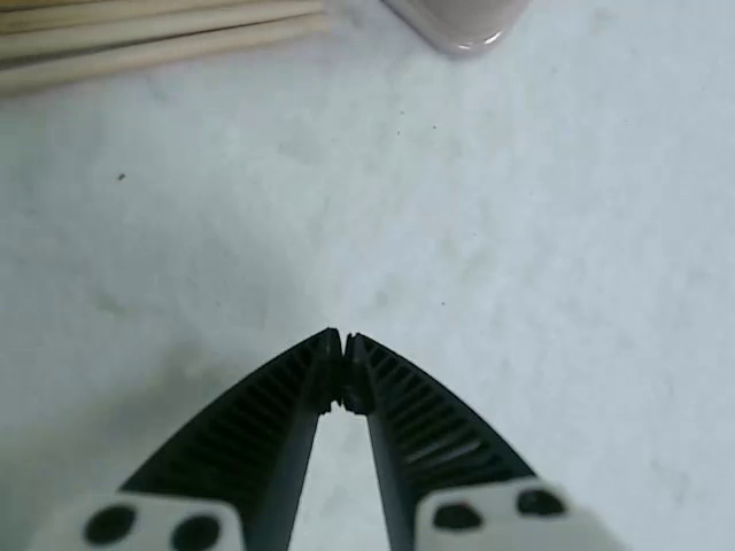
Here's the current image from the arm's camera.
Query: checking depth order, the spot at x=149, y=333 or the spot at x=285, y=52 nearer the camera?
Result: The spot at x=149, y=333.
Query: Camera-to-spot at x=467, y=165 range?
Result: 7.1 inches.
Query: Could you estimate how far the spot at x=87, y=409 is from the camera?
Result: 5.1 inches.
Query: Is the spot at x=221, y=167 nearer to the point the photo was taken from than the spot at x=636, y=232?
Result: Yes.
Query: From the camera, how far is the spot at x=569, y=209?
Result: 7.6 inches.
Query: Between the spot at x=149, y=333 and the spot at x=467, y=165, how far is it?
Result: 4.5 inches.
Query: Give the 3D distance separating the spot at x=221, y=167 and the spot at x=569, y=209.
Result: 4.9 inches.
